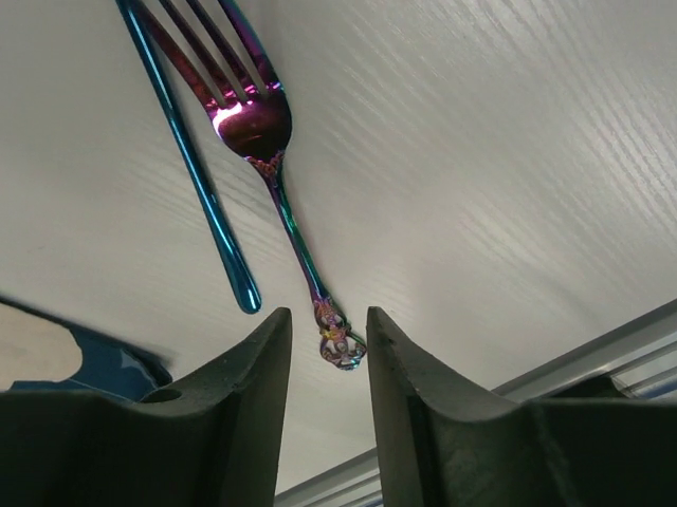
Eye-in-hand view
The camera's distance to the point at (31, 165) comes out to 14.4 centimetres.
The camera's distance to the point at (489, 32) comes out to 12.3 centimetres.
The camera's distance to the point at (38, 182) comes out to 14.9 centimetres.
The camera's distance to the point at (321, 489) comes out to 38.4 centimetres.
